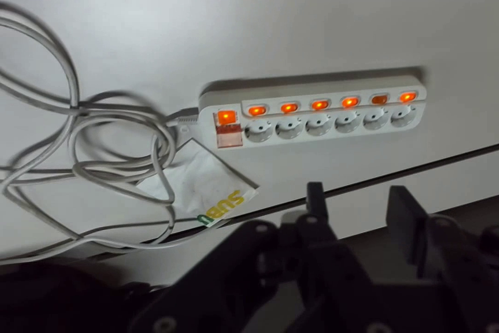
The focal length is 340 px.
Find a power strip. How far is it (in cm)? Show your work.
Pixel: (313, 114)
Edges: (198, 122), (425, 102)
Apparent span = √((425 − 198)² + (122 − 102)²) = 228 px
Real span ≈ 31.7 cm
Distance from the camera = focal length × real span / apparent span = 340 × 31.7 / 228 = 47.3 cm
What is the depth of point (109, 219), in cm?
56.5
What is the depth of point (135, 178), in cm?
50.4
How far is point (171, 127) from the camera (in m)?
0.471
